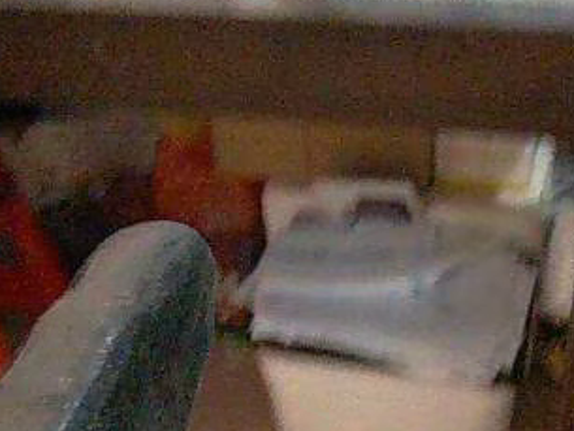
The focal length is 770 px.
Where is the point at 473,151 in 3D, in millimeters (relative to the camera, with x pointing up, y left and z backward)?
(85, -245, -977)

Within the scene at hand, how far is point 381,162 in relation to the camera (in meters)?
1.001

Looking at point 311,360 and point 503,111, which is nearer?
point 503,111

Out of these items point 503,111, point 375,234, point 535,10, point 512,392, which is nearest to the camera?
point 535,10

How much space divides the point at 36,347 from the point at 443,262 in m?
0.853

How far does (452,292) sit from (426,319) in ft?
0.167

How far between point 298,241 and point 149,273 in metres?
0.894

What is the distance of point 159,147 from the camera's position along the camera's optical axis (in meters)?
1.160

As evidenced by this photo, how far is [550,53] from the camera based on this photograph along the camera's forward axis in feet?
1.262

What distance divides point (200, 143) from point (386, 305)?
1.319 feet

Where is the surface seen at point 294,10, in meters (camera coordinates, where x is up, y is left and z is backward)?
(0.111, -0.005, -0.415)

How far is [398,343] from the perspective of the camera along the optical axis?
83.7 centimetres

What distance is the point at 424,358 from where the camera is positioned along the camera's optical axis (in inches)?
32.53

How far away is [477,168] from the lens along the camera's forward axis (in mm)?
987

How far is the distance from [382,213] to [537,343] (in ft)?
0.871

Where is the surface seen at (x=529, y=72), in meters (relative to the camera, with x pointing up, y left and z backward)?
(0.078, -0.131, -0.397)

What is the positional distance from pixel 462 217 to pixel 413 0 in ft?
1.989

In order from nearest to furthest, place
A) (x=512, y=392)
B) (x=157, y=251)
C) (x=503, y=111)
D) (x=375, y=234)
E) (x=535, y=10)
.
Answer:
(x=157, y=251)
(x=535, y=10)
(x=503, y=111)
(x=512, y=392)
(x=375, y=234)

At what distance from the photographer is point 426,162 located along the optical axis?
98.6 cm

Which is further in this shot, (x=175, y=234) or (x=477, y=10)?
(x=477, y=10)

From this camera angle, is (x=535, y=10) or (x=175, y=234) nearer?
(x=175, y=234)

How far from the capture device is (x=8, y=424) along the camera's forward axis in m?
0.064

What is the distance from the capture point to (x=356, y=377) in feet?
2.885
